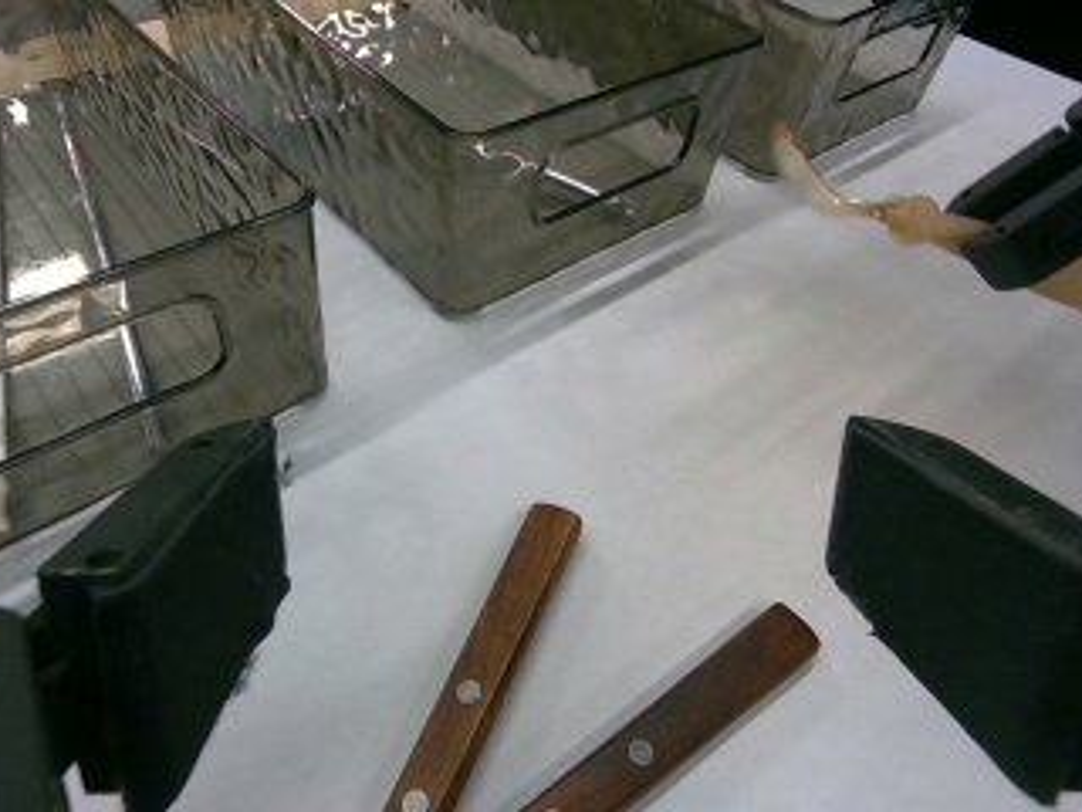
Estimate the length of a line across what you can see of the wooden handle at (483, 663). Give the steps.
Actual size ~ 1.4 cm
Opposite edges: (460, 652), (508, 676)
Apparent size = sqrt((508 - 460)**2 + (676 - 652)**2) = 54 px
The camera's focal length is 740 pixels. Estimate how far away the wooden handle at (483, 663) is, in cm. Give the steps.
Depth = focal length * actual size / apparent size = 740 * 1.4 / 54 = 19.2 cm
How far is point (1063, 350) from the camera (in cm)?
29.6
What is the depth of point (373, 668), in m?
0.19
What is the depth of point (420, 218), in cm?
25.7
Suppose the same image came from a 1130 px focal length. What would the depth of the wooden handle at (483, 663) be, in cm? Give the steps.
Depth = focal length * actual size / apparent size = 1130 * 1.4 / 54 = 29.3 cm
